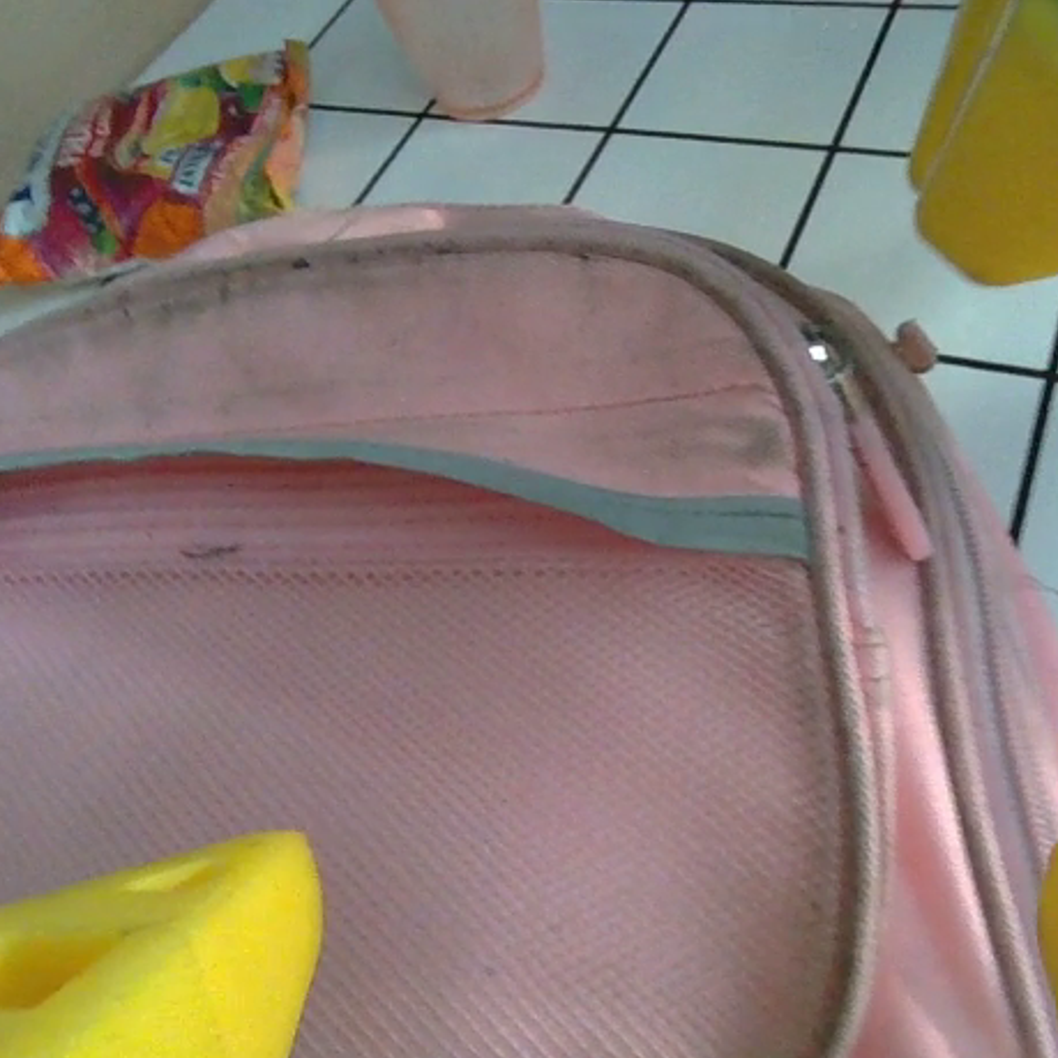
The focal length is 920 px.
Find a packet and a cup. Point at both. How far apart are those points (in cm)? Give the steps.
Packet: at (141, 169), depth ≈ 38.8 cm
Cup: at (464, 42), depth ≈ 38.6 cm
Difference across the image ≈ 14.9 cm
Depth difference = 38.8 − 38.6 = 0.2 cm
Distance = √(difference across the image² + depth difference²) = √(14.9² + 0.2²) = 14.9 cm
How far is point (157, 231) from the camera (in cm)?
38.7
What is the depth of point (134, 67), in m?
0.52
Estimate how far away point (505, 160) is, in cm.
40.1
